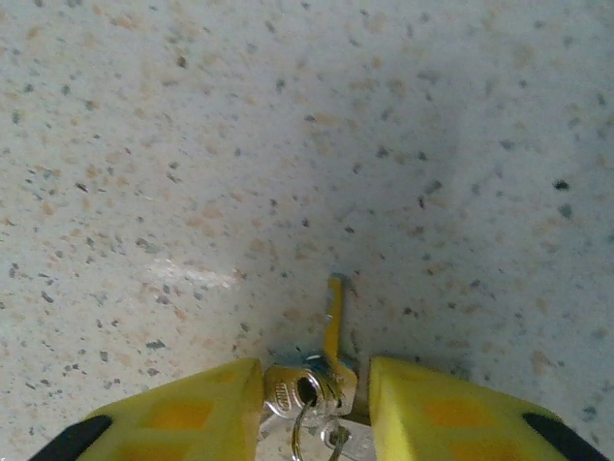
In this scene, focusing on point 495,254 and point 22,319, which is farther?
point 22,319

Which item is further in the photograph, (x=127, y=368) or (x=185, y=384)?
(x=127, y=368)

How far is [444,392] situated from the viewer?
2.76 inches

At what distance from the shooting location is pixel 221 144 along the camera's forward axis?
0.275 feet

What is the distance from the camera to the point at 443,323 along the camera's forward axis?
8.5 centimetres

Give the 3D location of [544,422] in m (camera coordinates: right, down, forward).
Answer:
(0.038, 0.031, 0.059)

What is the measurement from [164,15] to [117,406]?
0.253 feet

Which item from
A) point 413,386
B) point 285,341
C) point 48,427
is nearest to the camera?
point 413,386

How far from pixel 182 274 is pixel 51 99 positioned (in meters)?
0.051

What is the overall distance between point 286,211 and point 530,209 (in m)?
0.050

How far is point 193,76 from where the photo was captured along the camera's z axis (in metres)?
0.081

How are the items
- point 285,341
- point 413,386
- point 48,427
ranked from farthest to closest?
point 48,427
point 285,341
point 413,386

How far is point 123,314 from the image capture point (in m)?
0.102

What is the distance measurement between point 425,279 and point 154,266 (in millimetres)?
66

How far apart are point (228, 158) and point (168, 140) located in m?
0.014

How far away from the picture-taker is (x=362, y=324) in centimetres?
8.9

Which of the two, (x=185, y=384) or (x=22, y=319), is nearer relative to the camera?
(x=185, y=384)

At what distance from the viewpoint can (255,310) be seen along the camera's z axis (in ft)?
0.307

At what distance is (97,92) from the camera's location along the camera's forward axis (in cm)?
8.6

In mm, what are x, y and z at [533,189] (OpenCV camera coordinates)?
(45, -8, 74)

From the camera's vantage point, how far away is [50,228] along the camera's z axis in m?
0.099

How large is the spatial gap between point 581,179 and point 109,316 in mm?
116

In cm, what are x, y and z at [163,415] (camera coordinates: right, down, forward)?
(-2.6, 3.4, 6.8)
